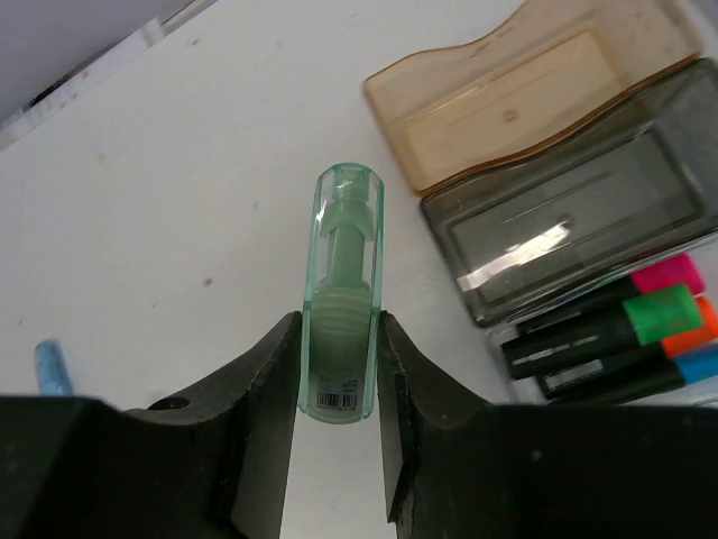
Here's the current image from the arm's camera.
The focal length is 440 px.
<question>If I drew a straight line from point column 443, row 58 to point column 76, row 79, how long would it be?
A. 366 mm
B. 174 mm</question>
<answer>A</answer>
<question>Checking: how far is point column 51, row 28 from my camera right now?
A. 386 mm
B. 191 mm</question>
<answer>A</answer>
<question>Which is closer to where the photo was taken from, point column 71, row 212 or point column 413, row 291?
A. point column 413, row 291
B. point column 71, row 212</question>
<answer>A</answer>
<question>I need to know which is nearer the camera, point column 330, row 395 or point column 438, row 228.
A. point column 330, row 395
B. point column 438, row 228</question>
<answer>A</answer>
<question>At what distance from the camera does point column 76, row 79 appear?
A. 746 mm
B. 239 mm
C. 423 mm</question>
<answer>C</answer>
<question>Give the depth of point column 443, row 58 relative to the camera.
A. 453 mm
B. 268 mm</question>
<answer>B</answer>
